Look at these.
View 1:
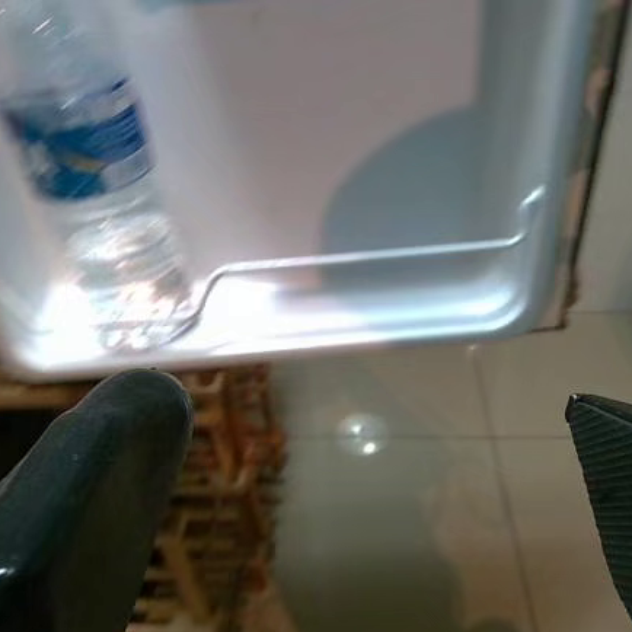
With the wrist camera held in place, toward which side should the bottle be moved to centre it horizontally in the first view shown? Right.
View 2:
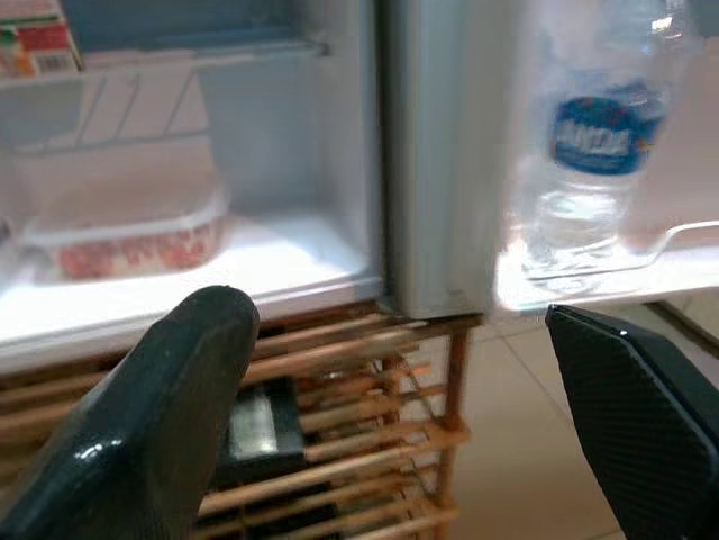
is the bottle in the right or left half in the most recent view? Right.
